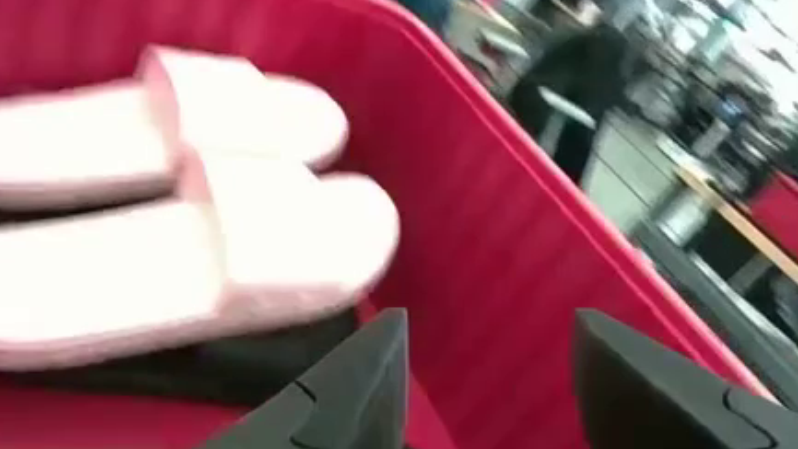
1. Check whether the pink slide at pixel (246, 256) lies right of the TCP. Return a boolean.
false
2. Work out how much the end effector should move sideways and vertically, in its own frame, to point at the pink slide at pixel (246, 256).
11.2 cm to the left; 7.3 cm down
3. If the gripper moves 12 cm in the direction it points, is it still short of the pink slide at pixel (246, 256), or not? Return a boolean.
true
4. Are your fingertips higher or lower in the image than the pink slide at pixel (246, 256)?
lower
